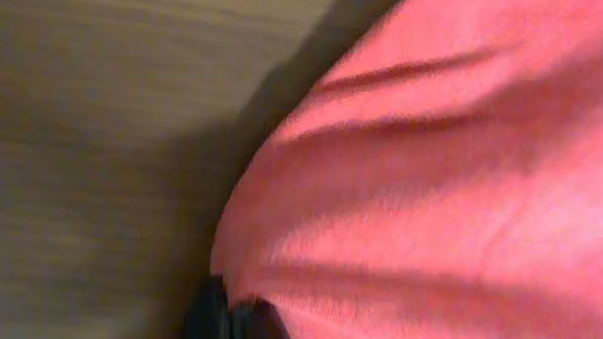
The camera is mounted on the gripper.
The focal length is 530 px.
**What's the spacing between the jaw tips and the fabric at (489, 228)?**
5.9 centimetres

